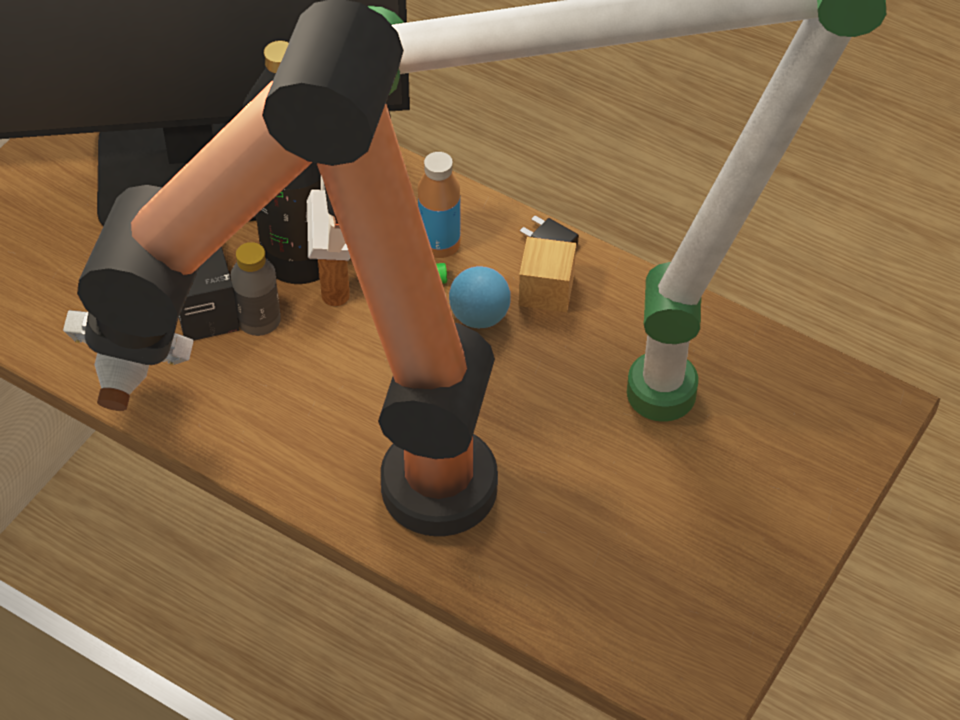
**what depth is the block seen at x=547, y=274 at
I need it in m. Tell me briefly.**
Close to 2.14 metres.

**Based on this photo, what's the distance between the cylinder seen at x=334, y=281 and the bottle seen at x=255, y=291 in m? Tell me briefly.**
Around 0.10 metres.

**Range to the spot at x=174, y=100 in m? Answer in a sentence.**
The camera is 2.21 metres from the spot at x=174, y=100.

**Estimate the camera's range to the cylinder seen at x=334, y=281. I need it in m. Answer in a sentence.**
The cylinder seen at x=334, y=281 sits about 2.15 metres away.

